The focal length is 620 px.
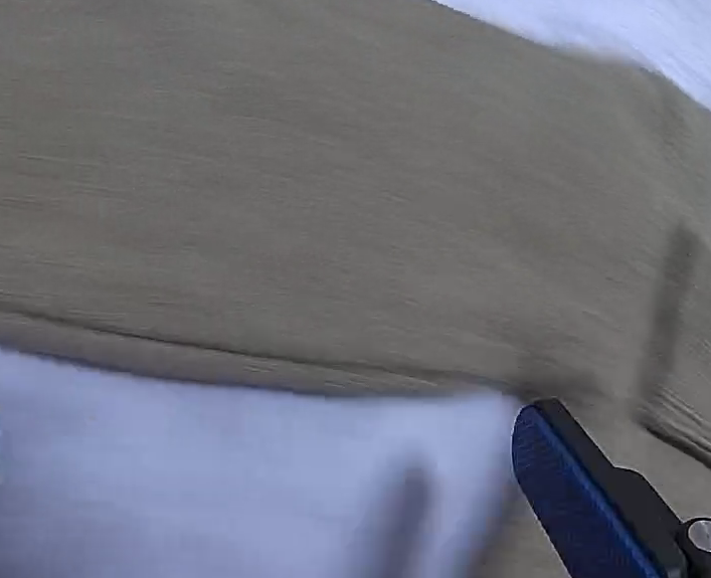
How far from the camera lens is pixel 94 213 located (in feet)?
0.406

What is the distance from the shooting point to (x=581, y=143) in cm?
20.4

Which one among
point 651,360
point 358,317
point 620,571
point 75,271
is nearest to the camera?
point 620,571

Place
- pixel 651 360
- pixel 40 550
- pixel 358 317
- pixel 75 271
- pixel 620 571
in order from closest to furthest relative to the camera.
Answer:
1. pixel 620 571
2. pixel 40 550
3. pixel 75 271
4. pixel 358 317
5. pixel 651 360

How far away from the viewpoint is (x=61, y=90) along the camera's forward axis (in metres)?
0.131

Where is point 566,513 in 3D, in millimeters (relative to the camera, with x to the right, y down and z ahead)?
(35, 36, 93)

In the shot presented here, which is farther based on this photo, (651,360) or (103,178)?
(651,360)

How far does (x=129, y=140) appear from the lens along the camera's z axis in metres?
0.134

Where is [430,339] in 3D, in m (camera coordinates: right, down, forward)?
(0.018, 0.012, 0.149)

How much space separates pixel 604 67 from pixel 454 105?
87 millimetres

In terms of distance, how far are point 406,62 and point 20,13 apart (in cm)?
11.6

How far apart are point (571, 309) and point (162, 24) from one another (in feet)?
0.450

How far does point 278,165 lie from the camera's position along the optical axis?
5.87 inches

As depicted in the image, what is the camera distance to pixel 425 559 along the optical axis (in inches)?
5.07

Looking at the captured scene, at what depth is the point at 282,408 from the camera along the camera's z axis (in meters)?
0.128

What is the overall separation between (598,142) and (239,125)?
0.132 meters

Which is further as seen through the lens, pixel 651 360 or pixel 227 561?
pixel 651 360

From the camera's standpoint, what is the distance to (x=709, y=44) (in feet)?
1.044

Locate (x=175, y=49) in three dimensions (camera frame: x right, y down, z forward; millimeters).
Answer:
(-46, -63, 150)

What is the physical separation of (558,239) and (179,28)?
4.88 inches

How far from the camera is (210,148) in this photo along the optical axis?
5.63 inches

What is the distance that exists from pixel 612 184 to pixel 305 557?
0.514 ft

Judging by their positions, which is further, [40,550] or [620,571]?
[40,550]
